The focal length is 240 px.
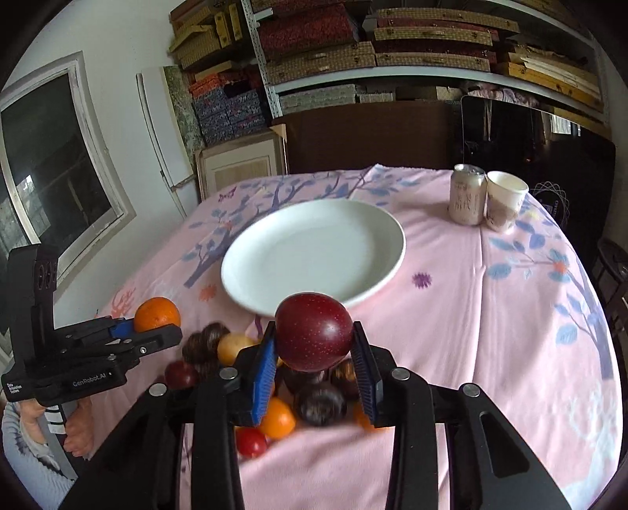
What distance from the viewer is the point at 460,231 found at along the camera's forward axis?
1.094ft

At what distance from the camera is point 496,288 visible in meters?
0.236

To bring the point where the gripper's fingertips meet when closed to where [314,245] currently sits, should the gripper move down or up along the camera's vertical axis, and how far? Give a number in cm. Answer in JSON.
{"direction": "up", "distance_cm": 7.0}

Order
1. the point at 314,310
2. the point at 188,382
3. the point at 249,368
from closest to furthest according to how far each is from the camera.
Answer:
the point at 249,368
the point at 314,310
the point at 188,382

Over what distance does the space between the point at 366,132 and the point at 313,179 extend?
0.635 meters

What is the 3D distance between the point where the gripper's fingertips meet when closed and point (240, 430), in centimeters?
12.8

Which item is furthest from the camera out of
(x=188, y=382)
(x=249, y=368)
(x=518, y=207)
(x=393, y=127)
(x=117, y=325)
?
(x=393, y=127)

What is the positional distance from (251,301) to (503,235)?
390 mm

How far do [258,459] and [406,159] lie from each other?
3.843 feet

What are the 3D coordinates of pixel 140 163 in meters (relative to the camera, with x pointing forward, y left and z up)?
(1.016, 1.004, 0.600)

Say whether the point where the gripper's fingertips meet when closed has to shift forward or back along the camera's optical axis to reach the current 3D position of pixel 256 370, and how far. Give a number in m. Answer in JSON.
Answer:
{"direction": "back", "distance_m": 0.046}

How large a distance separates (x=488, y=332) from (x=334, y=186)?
1.417 feet

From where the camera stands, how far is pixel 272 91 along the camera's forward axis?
39.40 inches

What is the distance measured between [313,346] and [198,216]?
23.07 inches

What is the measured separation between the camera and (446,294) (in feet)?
0.834

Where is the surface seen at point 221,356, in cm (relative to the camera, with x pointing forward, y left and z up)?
(21.9, 9.5, -8.9)

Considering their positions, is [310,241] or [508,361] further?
[310,241]

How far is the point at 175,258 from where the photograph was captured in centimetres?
44.2

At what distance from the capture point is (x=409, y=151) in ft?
3.164

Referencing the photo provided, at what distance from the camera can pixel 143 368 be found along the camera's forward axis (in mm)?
252

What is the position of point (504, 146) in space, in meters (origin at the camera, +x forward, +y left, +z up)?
(0.682, -0.789, 0.510)

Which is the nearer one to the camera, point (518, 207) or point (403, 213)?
point (518, 207)

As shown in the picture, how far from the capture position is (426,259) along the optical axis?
0.306m

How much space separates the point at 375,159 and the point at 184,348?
1.098 m

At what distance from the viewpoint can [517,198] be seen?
0.252 metres

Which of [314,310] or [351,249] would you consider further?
[351,249]

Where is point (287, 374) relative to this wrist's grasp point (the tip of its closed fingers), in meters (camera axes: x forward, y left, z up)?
(0.078, 0.027, -0.062)
